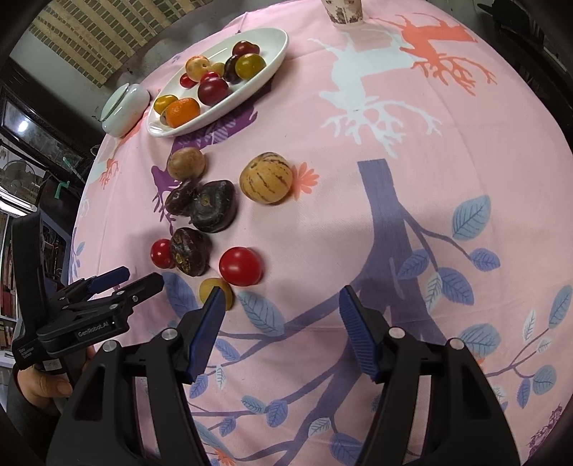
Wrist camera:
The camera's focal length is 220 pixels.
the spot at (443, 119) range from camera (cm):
13.7
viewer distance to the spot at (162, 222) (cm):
23.3
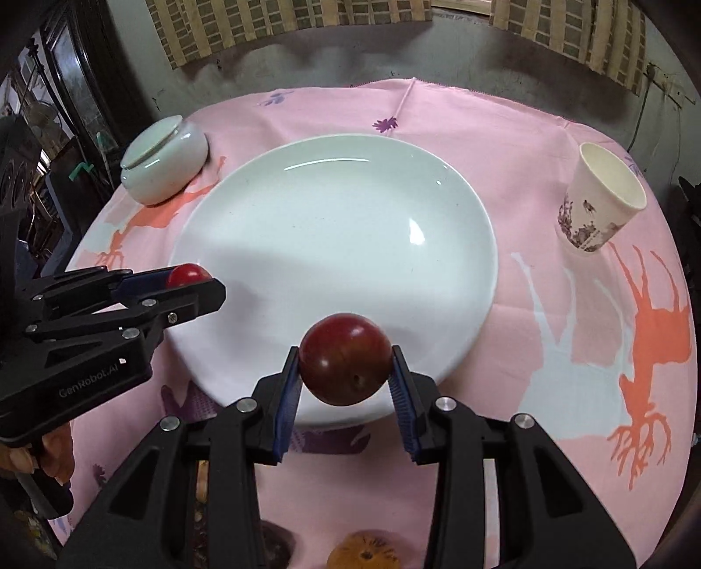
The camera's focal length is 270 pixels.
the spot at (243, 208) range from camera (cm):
24.3
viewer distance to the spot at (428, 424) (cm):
6.9
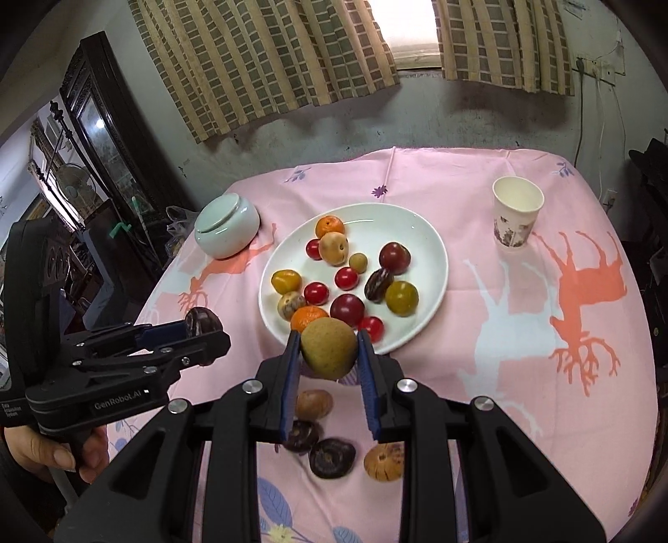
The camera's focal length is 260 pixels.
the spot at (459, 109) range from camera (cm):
69.9
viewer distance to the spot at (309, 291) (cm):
32.6
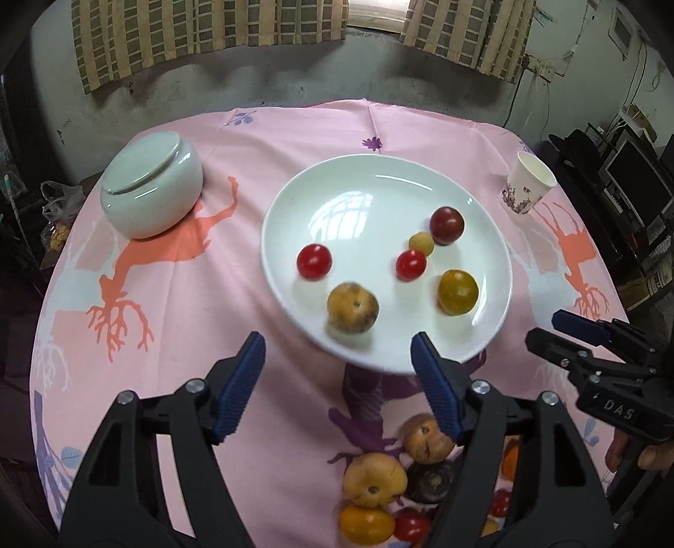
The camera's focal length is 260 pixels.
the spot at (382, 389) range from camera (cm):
19.3
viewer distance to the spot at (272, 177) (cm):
30.0
